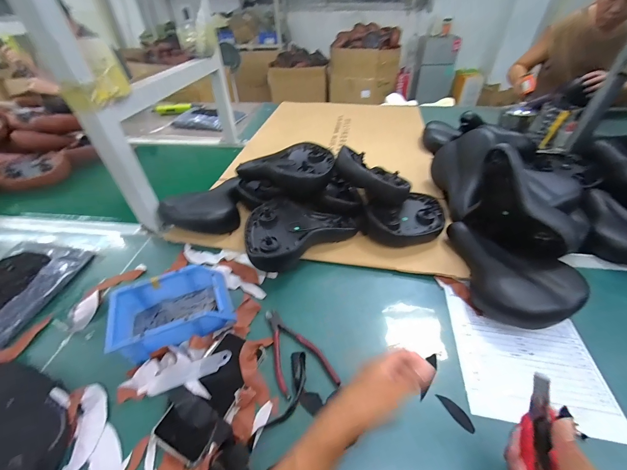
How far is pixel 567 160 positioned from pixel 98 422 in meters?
1.314

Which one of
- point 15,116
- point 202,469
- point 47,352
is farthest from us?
point 15,116

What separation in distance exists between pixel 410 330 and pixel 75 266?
0.724 m

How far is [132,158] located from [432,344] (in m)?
0.694

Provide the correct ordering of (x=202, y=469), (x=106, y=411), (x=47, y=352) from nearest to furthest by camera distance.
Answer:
(x=202, y=469) → (x=106, y=411) → (x=47, y=352)

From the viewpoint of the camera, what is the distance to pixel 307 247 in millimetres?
577

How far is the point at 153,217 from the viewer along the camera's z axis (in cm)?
64.1

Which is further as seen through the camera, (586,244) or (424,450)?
(586,244)

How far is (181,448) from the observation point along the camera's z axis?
1.135 ft

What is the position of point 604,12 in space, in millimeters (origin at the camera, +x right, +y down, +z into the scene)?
(1193, -914, 1097)

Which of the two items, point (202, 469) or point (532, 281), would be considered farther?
point (532, 281)

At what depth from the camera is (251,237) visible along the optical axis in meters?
0.586

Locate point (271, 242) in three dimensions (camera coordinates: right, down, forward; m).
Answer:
(-0.086, 0.016, 0.551)

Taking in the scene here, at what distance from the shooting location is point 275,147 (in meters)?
1.084

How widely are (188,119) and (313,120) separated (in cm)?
57.8

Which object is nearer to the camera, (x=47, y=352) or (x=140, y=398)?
(x=140, y=398)

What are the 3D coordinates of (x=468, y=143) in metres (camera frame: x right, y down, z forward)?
(0.406, -0.241, 0.702)

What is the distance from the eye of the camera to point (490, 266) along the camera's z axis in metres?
0.511

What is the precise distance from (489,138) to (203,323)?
0.745 m

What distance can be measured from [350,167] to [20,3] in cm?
57.2

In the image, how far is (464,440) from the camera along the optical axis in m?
0.364

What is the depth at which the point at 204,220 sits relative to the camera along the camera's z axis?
2.025 ft

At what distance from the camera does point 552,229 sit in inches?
18.15
